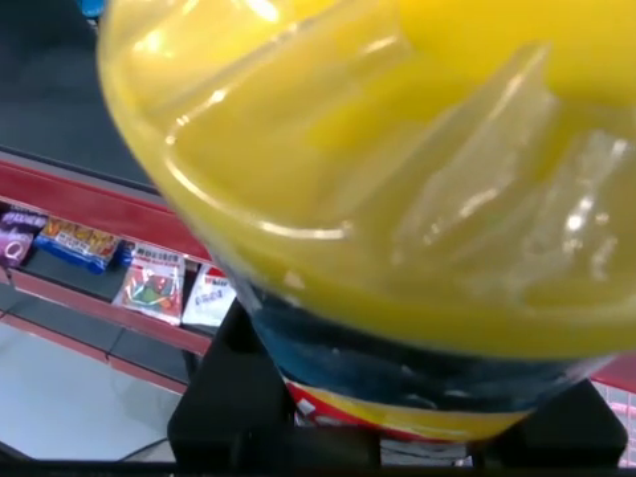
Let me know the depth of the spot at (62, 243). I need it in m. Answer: roughly 0.782 metres
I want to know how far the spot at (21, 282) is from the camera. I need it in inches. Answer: roughly 32.3 inches
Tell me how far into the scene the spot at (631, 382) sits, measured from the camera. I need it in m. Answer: roughly 0.263 metres
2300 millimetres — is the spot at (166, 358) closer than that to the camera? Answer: yes
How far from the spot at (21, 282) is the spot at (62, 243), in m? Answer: roughly 0.128 metres
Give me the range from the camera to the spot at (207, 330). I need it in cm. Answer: roughly 70.2 centimetres
